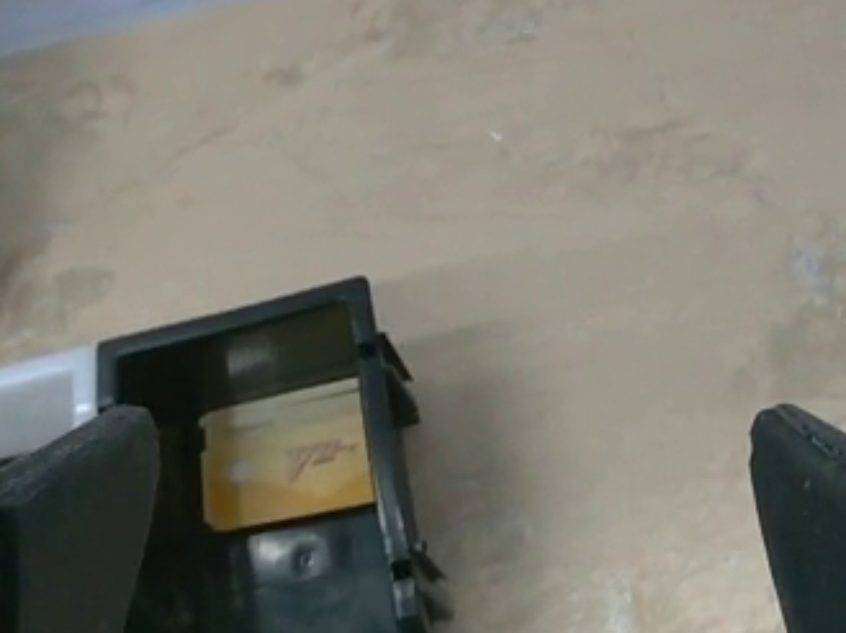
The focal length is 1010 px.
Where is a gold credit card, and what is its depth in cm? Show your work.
Pixel: (284, 459)
Edges: (271, 397), (294, 518)
Size in the image = √((294 - 271)² + (518 - 397)²) = 123 px
Actual size ≈ 5.9 cm
Depth = focal length × actual size / size in the image = 1010 × 5.9 / 123 = 48.4 cm
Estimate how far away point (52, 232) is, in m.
0.56
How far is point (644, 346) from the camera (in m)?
0.47
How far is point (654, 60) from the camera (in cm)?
53.5
